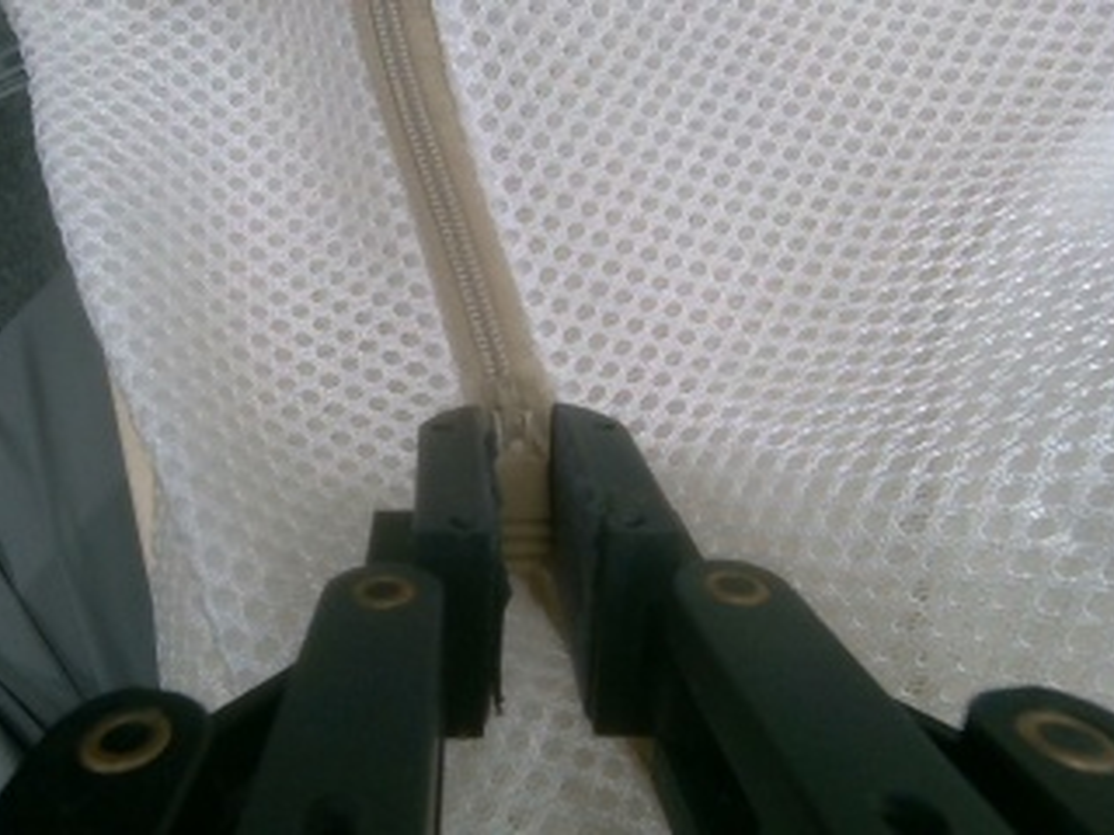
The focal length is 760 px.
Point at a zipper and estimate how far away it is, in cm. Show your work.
Position in the image: (489, 328)
Endpoints: (435, 293), (509, 272)
Size in pixels = √((509 − 435)² + (293 − 272)²) = 77 px
Real size ≈ 1.1 cm
Depth = focal length × real size ÷ size in pixels = 760 × 1.1 ÷ 77 = 10.9 cm
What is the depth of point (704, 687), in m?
0.060
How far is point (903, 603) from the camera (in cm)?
9.8
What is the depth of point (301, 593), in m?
0.093
